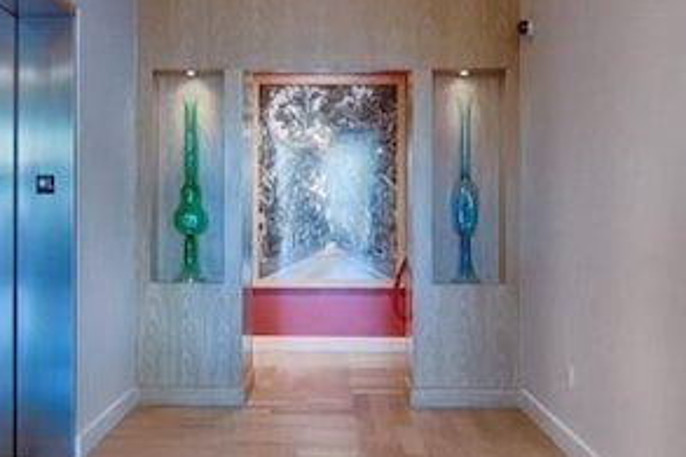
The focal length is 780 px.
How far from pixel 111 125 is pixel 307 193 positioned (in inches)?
116

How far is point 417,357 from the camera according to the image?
5.62 metres

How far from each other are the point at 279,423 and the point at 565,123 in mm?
2645

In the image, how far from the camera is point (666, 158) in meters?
3.23

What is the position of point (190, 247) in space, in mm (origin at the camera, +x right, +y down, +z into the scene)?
(-1119, 133, 5653)

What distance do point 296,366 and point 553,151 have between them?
10.7 ft

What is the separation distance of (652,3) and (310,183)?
4597 millimetres

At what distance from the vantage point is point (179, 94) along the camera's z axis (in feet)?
18.7

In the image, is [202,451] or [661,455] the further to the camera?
[202,451]

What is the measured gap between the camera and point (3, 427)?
414 cm

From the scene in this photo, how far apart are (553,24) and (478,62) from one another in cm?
85

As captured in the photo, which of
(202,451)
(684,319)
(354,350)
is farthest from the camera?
(354,350)

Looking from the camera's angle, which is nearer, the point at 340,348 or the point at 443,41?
the point at 443,41

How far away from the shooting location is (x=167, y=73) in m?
5.65

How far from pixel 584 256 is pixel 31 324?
9.92 feet

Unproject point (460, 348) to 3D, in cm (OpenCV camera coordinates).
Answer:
(83, 85, 565)

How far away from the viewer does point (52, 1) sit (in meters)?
3.94

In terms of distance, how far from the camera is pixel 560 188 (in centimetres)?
470

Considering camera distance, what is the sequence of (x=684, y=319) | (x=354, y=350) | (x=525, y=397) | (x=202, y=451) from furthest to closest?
(x=354, y=350)
(x=525, y=397)
(x=202, y=451)
(x=684, y=319)

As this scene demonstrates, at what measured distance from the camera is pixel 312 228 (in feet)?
25.1

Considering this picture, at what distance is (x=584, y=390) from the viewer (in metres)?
4.28

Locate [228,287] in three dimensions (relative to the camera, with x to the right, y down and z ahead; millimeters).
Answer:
(-829, 416, 5560)

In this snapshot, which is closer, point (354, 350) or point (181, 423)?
point (181, 423)
